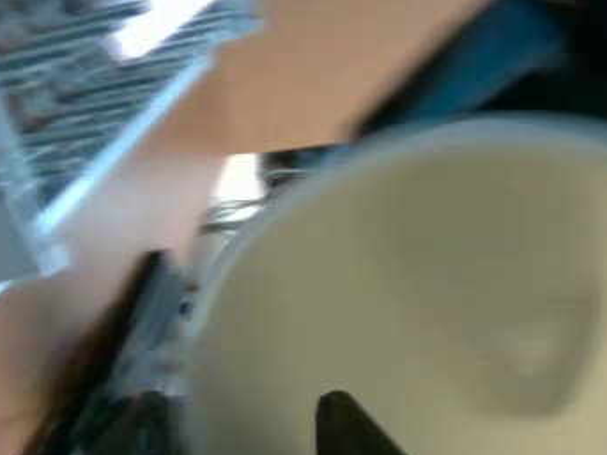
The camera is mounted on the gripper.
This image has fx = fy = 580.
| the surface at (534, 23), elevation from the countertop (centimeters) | 30.6 |
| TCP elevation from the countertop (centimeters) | 24.3 |
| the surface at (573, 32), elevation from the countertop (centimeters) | 31.7 |
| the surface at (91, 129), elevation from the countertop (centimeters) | 3.0 |
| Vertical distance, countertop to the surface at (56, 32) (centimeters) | 1.9 |
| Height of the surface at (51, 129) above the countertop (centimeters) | 1.7 |
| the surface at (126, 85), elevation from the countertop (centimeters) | 4.2 |
